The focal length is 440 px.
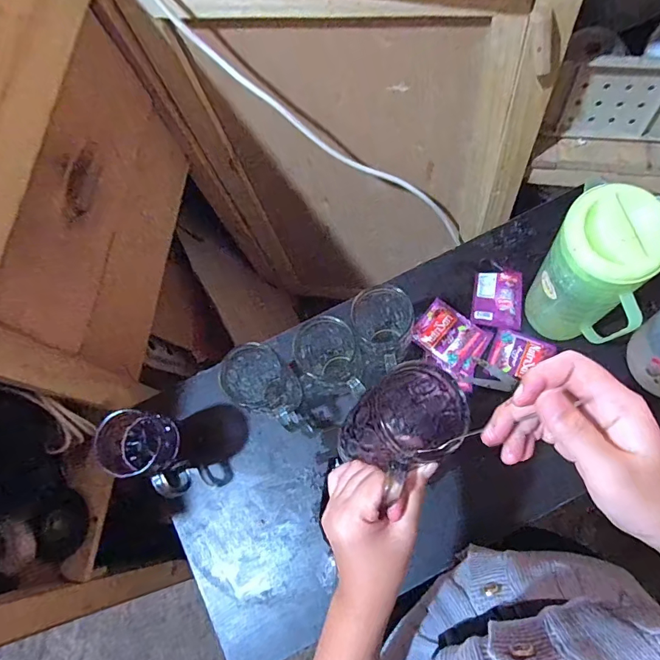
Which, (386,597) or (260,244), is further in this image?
(260,244)

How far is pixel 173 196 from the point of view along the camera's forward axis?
851 millimetres

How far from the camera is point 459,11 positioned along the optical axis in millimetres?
594

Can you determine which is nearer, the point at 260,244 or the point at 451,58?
the point at 451,58

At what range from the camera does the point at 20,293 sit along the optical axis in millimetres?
555

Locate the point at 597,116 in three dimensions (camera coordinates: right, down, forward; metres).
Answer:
(0.426, -0.330, 0.685)

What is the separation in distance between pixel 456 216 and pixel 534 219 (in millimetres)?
272

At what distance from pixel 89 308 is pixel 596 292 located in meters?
0.625

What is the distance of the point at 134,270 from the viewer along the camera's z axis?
2.379 ft

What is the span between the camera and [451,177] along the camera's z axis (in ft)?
2.752

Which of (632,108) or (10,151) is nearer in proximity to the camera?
(10,151)

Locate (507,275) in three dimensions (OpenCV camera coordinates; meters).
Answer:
(0.261, -0.076, 0.620)

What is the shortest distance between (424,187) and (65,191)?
22.47 inches

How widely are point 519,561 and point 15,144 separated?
0.657 meters

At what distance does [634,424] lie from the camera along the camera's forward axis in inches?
8.10

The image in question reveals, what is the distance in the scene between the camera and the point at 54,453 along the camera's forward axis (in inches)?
25.64

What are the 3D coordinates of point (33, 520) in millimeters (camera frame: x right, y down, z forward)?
(-400, 270, 645)

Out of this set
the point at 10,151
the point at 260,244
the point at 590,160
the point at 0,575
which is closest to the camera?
the point at 10,151

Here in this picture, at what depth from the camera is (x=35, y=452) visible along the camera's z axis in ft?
2.133

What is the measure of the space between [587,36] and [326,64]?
0.404 metres

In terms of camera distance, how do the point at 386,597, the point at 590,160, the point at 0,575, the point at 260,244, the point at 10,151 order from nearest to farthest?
the point at 386,597
the point at 10,151
the point at 0,575
the point at 590,160
the point at 260,244

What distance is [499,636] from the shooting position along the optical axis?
0.752 ft

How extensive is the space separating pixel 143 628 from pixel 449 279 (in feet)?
4.026
